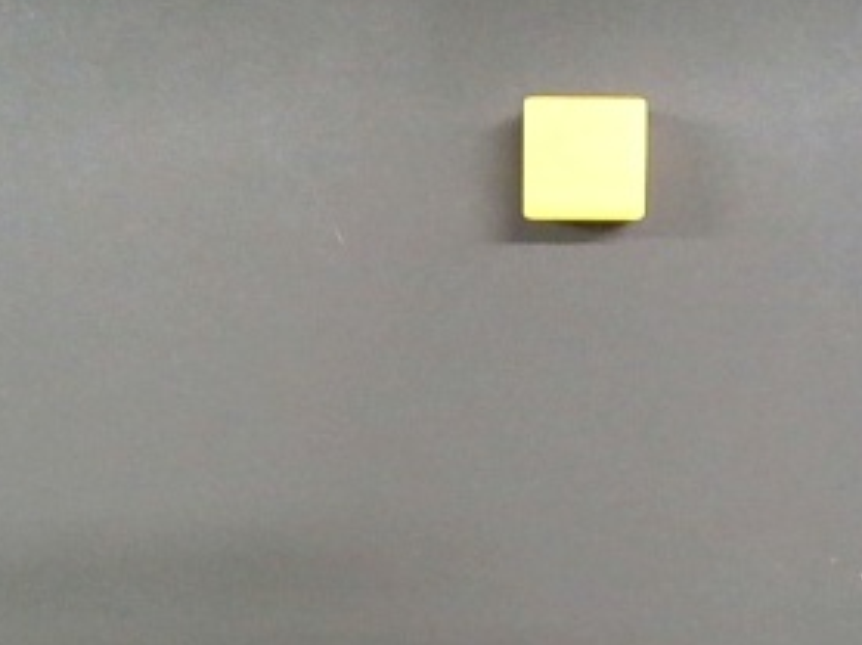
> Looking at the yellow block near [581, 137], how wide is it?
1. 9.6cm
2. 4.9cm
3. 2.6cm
2.
